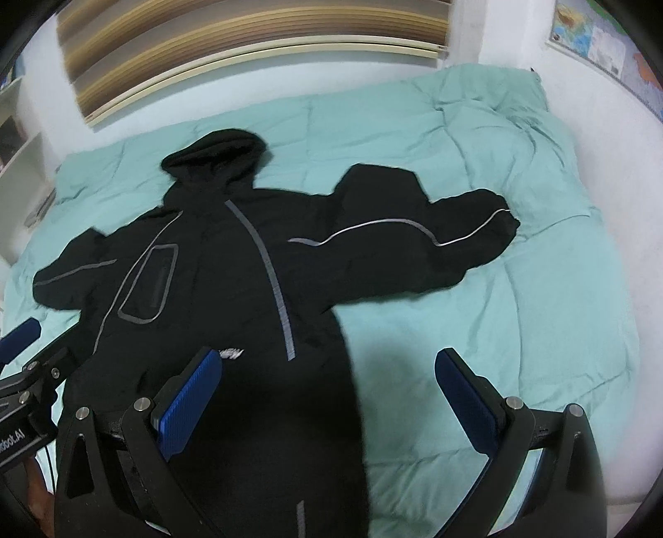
Operator: Which is closer to where the photo was taken from, the surface at (298, 183) or the surface at (465, 324)?
A: the surface at (465, 324) B: the surface at (298, 183)
Robot: A
Operator: Say the depth of the surface at (296, 464).
A: 23 centimetres B: 12 centimetres C: 6 centimetres
Robot: A
Operator: How much distance separates the camera from the surface at (484, 328)?
A: 50 centimetres B: 74 centimetres C: 33 centimetres
Robot: C
